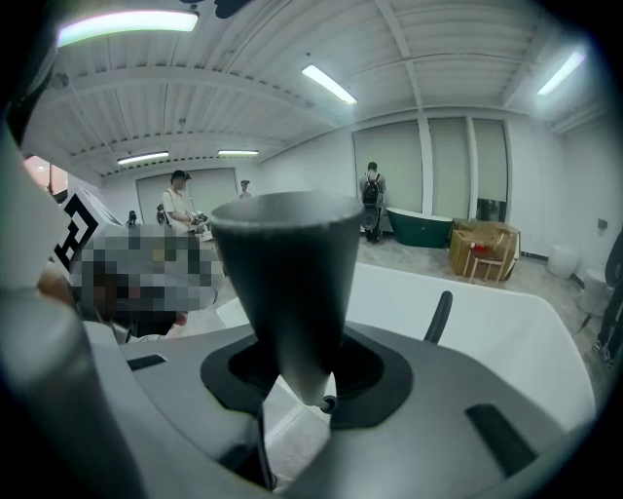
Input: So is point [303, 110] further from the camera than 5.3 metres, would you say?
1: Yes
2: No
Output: 2
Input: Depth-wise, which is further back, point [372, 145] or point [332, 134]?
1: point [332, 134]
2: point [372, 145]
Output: 1
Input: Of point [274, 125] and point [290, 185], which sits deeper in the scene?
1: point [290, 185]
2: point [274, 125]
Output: 1
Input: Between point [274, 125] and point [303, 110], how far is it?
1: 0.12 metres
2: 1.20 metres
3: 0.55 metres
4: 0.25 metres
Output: 2
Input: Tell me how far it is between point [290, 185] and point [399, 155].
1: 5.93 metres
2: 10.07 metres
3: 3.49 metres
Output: 3
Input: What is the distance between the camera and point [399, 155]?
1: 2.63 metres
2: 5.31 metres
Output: 1
